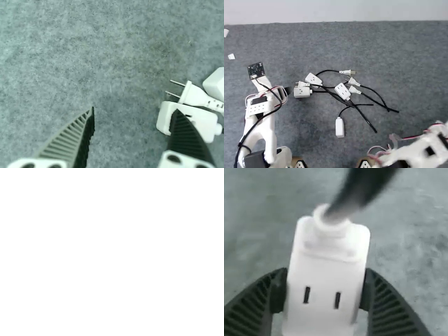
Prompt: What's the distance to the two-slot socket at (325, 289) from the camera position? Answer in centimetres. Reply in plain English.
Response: 12.1cm.

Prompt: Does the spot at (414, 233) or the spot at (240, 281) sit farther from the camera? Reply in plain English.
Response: That would be the spot at (414, 233).

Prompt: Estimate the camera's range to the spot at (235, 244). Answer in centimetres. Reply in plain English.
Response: Depth: 16.4cm.

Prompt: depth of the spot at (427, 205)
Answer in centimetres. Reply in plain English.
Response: That's 21.0cm.

